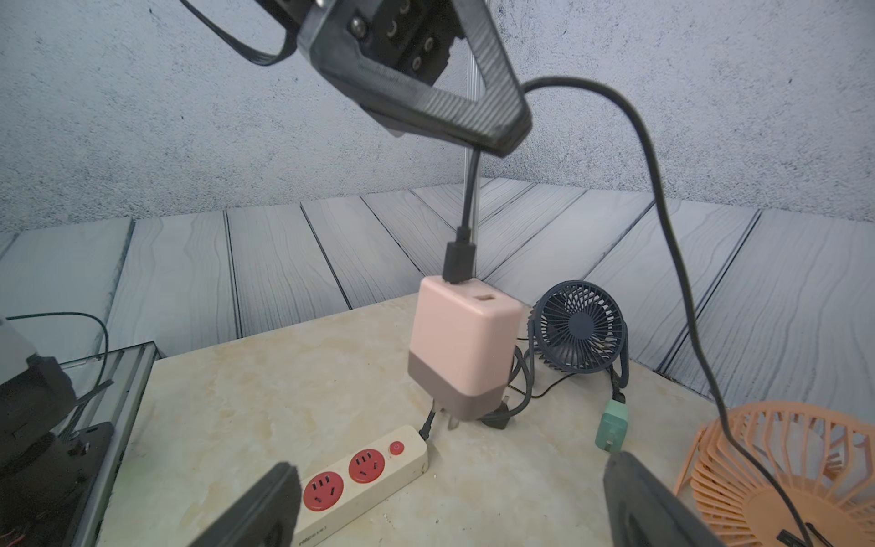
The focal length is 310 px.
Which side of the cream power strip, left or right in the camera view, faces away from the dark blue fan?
Left.

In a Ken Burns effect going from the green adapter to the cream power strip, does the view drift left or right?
Left.

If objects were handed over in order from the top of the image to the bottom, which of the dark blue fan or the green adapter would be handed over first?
The dark blue fan.

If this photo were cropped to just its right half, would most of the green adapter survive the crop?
Yes.

